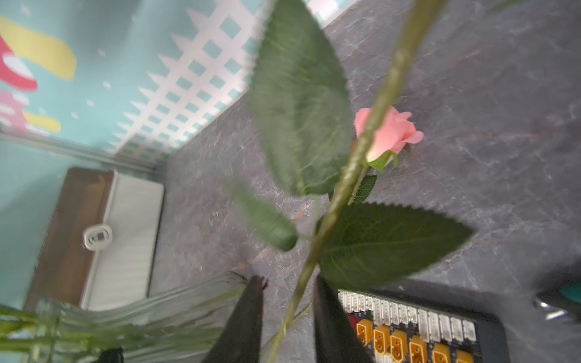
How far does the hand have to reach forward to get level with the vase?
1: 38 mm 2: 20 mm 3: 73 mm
3: 73 mm
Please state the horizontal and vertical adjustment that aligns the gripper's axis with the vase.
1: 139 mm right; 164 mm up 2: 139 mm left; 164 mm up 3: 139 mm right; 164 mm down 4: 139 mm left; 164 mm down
4: 139 mm left; 164 mm down
